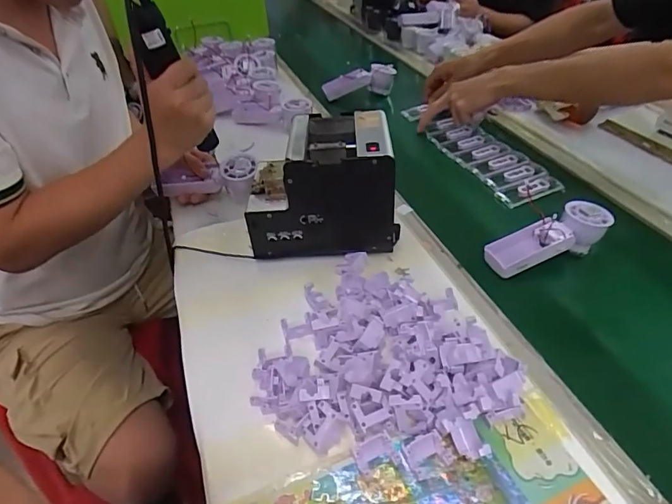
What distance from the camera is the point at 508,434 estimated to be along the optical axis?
397 millimetres

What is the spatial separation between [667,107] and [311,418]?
881mm

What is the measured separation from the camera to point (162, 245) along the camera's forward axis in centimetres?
88.2

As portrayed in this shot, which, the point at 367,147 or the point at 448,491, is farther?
the point at 367,147

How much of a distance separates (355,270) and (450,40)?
97.8 centimetres

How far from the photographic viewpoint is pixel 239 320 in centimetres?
53.1

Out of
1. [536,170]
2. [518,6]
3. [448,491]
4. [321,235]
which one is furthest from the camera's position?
[518,6]

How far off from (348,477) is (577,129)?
79.8 centimetres

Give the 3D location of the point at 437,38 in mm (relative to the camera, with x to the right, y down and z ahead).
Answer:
(287, -603, 1286)

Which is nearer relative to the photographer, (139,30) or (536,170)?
(139,30)

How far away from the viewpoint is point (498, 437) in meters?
0.396

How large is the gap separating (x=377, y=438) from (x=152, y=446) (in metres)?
0.383

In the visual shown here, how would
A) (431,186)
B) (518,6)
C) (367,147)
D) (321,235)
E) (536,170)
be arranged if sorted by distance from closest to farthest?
(367,147)
(321,235)
(536,170)
(431,186)
(518,6)

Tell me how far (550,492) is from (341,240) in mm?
339

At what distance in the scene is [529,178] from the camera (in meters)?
0.733

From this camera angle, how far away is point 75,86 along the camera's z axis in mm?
656

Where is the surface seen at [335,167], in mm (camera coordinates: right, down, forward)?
(-1, -95, 513)

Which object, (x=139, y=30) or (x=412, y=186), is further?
(x=412, y=186)

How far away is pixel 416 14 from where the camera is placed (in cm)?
136.6

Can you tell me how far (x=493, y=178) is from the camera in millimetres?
763

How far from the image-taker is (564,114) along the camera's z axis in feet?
2.774

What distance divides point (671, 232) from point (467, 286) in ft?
1.102

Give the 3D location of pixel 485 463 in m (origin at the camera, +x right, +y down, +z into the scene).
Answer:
(0.124, 0.175, 0.379)
